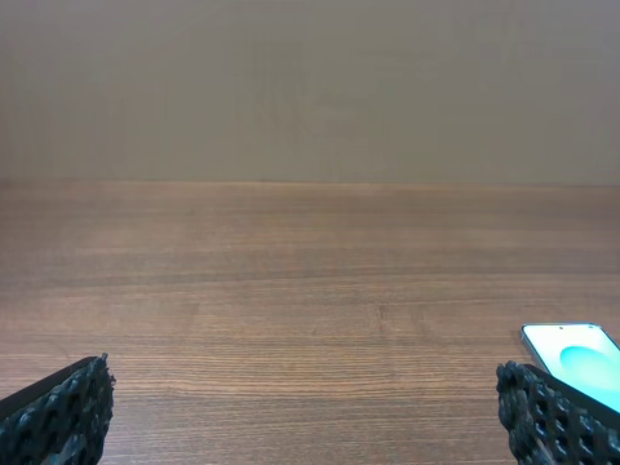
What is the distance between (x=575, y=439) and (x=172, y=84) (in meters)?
0.589

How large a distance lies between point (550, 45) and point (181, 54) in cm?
48.2

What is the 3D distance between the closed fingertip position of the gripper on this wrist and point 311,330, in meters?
0.265

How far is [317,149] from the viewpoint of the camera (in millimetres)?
609

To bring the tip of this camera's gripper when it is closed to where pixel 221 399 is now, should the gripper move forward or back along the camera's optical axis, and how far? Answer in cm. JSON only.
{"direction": "forward", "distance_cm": 19.8}

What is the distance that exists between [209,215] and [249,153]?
128 mm

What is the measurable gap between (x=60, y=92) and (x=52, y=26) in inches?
3.20

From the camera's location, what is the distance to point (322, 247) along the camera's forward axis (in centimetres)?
47.0

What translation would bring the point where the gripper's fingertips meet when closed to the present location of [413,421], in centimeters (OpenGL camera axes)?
(7.0, -9.4, -18.5)

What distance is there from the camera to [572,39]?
537 mm

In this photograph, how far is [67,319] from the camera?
362 millimetres

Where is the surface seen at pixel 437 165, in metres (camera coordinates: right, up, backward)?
(0.190, 0.099, -0.624)

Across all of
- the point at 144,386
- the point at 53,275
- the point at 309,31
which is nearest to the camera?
the point at 144,386

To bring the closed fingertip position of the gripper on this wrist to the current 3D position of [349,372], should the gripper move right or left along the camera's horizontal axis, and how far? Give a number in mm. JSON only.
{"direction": "right", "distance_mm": 30}

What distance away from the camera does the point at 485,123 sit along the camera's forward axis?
0.592 meters

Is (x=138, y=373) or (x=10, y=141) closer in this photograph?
(x=138, y=373)

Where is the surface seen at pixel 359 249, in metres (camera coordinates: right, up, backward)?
(0.056, -0.020, -0.468)

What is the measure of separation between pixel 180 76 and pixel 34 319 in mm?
350

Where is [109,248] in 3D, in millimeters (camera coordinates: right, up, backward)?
(-221, -18, -463)

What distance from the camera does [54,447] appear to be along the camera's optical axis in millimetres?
79

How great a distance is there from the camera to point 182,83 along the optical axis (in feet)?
1.839

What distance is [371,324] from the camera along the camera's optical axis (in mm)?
363

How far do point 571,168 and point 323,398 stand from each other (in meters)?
0.554

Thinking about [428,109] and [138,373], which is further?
[428,109]

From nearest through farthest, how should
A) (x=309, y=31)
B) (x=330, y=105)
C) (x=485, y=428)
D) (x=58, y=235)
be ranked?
(x=485, y=428) → (x=58, y=235) → (x=309, y=31) → (x=330, y=105)

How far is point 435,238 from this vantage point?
494 millimetres
